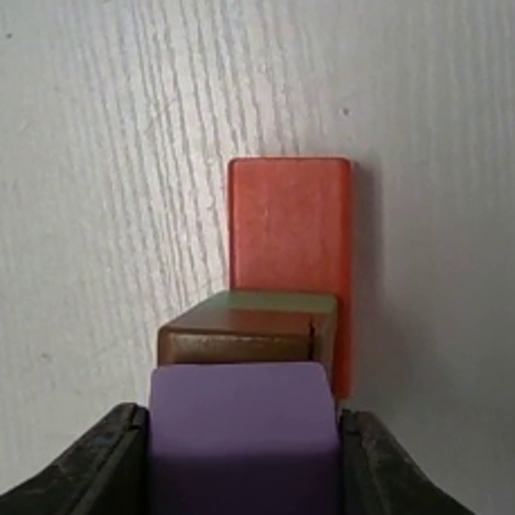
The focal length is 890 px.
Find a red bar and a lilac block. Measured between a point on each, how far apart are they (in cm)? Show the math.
Red bar: at (288, 205), depth: about 21.2 cm
Lilac block: at (244, 453), depth: about 13.1 cm
Difference across the image: about 4.9 cm
Depth difference = 21.2 - 13.1 = 8.1 cm
Distance = sqrt(difference across the image^2 + depth difference^2) = sqrt(4.9^2 + 8.1^2) = 9.5 cm
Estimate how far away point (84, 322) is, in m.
0.254
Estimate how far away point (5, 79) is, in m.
0.245
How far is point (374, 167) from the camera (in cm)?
23.7
